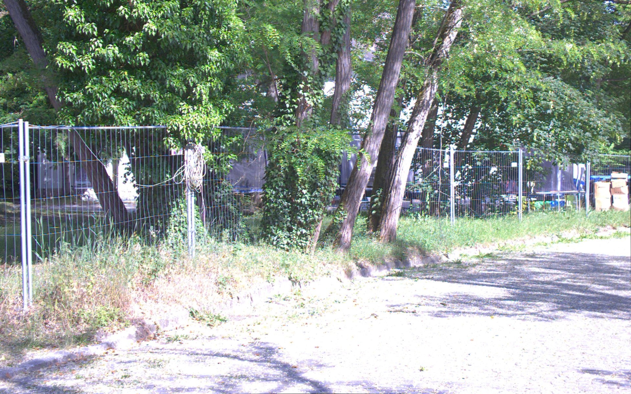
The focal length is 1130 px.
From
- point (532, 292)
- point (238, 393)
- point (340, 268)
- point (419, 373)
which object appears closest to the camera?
point (238, 393)

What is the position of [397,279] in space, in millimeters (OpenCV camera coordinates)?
(1228, 1251, 16392)

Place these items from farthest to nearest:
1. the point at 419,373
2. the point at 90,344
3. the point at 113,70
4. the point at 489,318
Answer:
1. the point at 113,70
2. the point at 489,318
3. the point at 90,344
4. the point at 419,373

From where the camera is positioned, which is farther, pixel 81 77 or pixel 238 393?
pixel 81 77

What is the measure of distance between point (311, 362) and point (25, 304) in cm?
339

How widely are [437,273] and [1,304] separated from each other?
796 cm

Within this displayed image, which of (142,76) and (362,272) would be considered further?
(362,272)

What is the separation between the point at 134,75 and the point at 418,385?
6.48 meters

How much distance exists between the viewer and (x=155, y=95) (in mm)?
13397

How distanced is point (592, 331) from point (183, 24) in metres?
5.80

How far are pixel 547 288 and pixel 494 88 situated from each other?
1318 cm

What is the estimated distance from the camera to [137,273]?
1148cm

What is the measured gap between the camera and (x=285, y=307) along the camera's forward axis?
13.6m

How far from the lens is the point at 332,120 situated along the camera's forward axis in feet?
55.4

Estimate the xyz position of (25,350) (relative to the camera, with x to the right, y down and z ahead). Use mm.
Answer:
(-2536, 1377, 9908)

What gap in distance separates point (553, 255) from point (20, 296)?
37.6ft

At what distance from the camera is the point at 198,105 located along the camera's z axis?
13709mm

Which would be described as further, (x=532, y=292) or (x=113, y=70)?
(x=532, y=292)

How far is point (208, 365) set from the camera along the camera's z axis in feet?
29.8

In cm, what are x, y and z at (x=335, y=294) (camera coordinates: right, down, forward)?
(28, 132, 1466)

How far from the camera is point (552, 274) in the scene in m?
16.8

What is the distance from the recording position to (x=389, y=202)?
19.4 metres

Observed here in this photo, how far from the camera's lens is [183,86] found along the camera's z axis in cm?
1339
